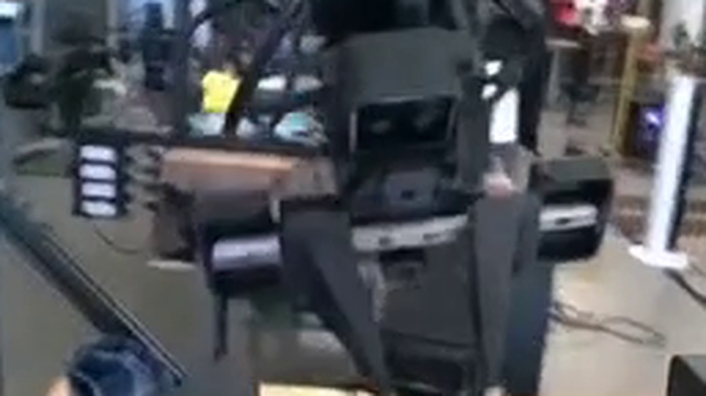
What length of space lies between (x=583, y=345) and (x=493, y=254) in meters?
3.237

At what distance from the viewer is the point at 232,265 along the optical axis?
39.7 centimetres

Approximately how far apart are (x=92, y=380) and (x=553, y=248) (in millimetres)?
347

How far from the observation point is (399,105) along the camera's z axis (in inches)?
14.53

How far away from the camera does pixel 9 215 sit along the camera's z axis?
26.08 inches

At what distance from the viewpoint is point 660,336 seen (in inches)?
140.92

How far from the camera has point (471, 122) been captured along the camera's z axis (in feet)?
1.263

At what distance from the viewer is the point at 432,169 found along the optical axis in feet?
1.252

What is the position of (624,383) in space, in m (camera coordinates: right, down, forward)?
(0.967, 0.659, 3.121)

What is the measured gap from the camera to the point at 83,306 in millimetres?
678

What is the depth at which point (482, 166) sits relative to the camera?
0.387 m

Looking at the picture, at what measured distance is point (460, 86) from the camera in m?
0.374

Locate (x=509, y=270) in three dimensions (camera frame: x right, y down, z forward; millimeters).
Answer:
(64, 30, 363)

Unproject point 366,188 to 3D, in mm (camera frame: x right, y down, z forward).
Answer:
(6, -4, 378)
